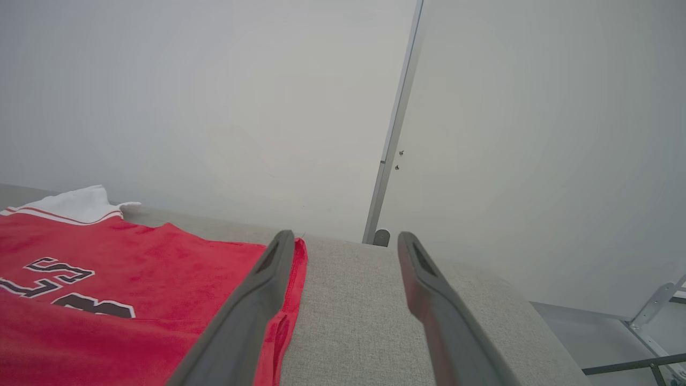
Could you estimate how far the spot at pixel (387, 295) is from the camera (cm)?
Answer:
32.2 centimetres.
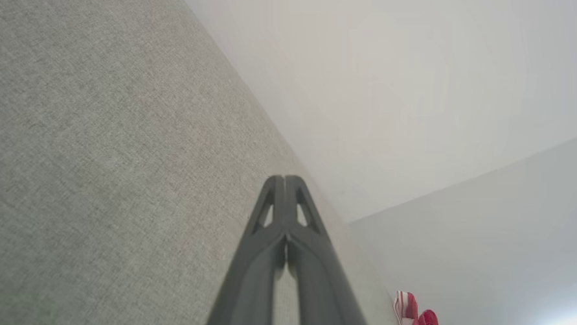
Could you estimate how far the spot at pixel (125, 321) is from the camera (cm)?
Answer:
17.0 centimetres.
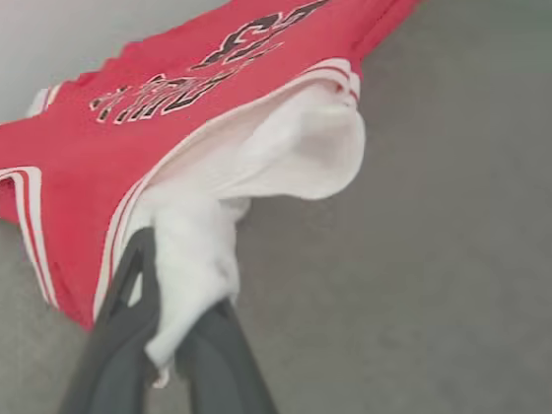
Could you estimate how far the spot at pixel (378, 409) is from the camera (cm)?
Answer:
23.7 centimetres.
